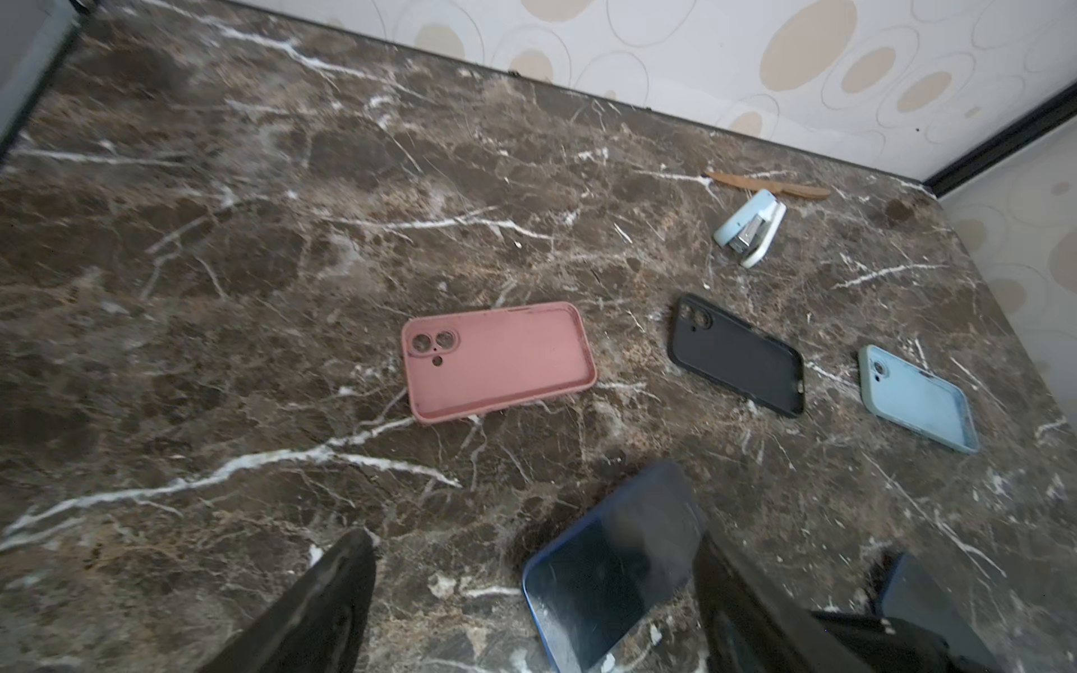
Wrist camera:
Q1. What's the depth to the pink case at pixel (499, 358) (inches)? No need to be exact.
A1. 12 inches

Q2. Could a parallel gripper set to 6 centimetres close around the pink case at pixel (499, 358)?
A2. no

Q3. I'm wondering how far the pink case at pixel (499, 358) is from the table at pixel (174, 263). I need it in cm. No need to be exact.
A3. 23 centimetres

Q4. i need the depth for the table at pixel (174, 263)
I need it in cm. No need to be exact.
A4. 26 centimetres

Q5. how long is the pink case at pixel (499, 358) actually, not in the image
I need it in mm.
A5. 152 millimetres

